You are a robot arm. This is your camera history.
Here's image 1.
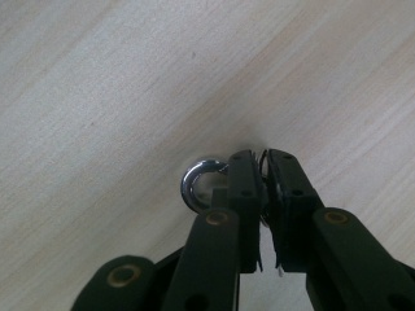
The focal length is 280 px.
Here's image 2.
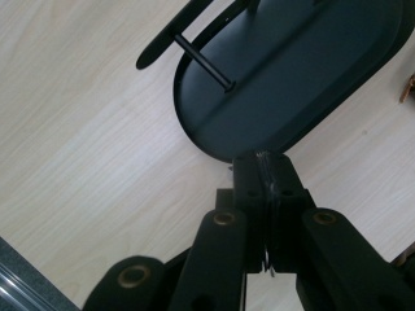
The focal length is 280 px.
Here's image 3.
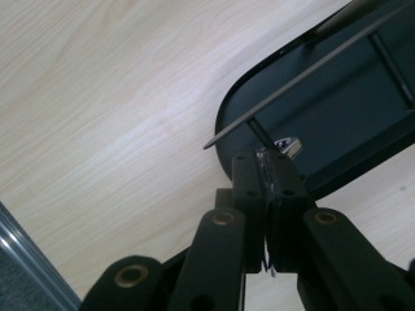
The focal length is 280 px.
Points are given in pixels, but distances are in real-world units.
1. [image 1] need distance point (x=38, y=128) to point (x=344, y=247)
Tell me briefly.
~105 mm
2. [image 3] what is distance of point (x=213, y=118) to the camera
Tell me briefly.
Its depth is about 312 mm.
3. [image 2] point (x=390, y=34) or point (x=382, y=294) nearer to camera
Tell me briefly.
That would be point (x=382, y=294).
